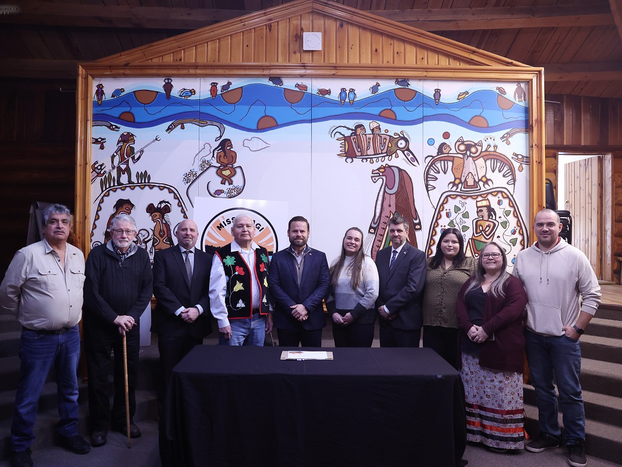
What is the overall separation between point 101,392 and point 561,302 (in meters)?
3.18

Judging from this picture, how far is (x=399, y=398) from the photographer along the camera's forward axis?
93.4 inches

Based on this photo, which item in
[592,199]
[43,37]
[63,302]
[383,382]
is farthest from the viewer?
[592,199]

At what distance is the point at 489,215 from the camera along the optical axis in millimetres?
4544

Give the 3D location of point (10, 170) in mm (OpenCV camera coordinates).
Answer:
(-4753, -1001, 7089)

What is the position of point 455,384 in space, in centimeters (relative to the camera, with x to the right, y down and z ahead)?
(76, 79, 242)

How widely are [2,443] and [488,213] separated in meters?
4.37

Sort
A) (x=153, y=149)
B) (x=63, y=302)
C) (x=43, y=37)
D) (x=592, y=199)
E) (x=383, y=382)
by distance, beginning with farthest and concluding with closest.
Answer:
(x=592, y=199)
(x=43, y=37)
(x=153, y=149)
(x=63, y=302)
(x=383, y=382)

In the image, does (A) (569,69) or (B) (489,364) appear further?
(A) (569,69)

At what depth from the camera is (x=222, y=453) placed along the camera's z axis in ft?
7.75

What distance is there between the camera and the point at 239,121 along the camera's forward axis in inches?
178

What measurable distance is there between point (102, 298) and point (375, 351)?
73.6 inches

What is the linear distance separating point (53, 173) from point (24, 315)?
5.09 metres

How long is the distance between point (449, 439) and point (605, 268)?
20.7 ft

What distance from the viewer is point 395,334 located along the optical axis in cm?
343

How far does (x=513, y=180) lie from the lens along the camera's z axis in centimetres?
459

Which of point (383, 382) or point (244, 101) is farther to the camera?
point (244, 101)

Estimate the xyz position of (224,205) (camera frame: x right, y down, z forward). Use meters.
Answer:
(-0.86, -0.27, 4.47)

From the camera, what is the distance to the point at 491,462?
2956mm

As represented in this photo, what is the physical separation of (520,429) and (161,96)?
4.17 meters

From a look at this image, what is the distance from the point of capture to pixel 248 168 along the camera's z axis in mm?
4503

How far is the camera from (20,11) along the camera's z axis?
5511mm

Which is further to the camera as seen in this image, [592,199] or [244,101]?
[592,199]
